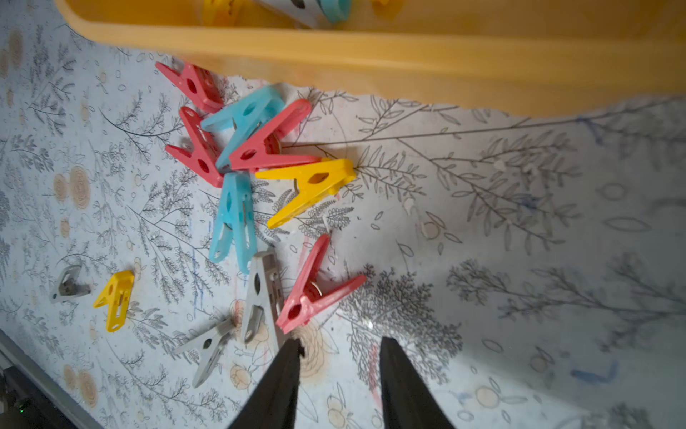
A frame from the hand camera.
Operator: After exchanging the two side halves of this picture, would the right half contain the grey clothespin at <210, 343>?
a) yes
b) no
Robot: a
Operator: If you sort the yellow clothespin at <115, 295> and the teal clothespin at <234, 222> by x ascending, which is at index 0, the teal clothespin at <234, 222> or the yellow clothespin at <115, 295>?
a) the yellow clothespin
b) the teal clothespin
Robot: a
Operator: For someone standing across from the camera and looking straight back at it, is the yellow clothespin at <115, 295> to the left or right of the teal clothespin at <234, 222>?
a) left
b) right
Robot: b
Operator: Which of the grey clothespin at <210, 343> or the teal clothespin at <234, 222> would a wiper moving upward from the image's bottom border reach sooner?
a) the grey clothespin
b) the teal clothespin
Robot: a
